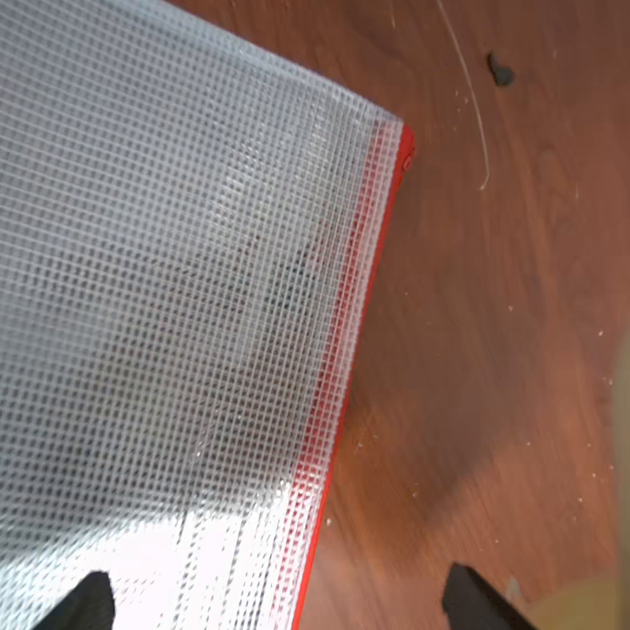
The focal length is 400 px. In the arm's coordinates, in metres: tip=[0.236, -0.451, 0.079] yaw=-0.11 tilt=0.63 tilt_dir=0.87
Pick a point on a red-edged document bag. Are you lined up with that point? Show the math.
Red-edged document bag: at (31, 299)
Spot straight below the gripper: (227, 500)
Error right in the image ~ -0.065 m
Error up in the image ~ 0.067 m
Image right, in the arm's axes = (cos(yaw), sin(yaw)) = (cos(-0.11), sin(-0.11)) = (0.994, -0.110)
Image up, in the arm's axes = (-sin(yaw), cos(yaw)) = (0.110, 0.994)
Move = error right * image right + error up * image up = -0.065 * (0.994, -0.110) + 0.067 * (0.110, 0.994) = (-0.057, 0.074) m
New position = tip + move = (0.236, -0.451) + (-0.057, 0.074) = (0.179, -0.377) m
Length of the move = sqrt((-0.057)**2 + 0.074**2) = 0.093 m
Lined up (within 0.02 m)? 0.093 >= 0.02, so no
